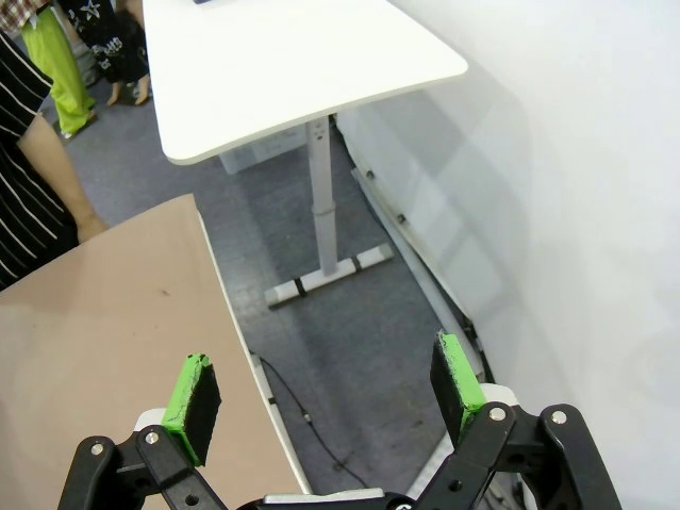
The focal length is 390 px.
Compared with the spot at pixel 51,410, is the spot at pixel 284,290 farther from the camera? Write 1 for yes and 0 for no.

1

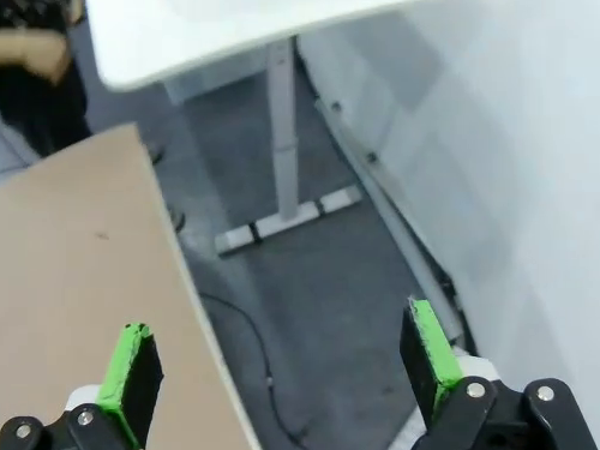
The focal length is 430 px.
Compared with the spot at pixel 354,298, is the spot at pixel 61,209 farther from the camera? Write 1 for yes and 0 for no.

0

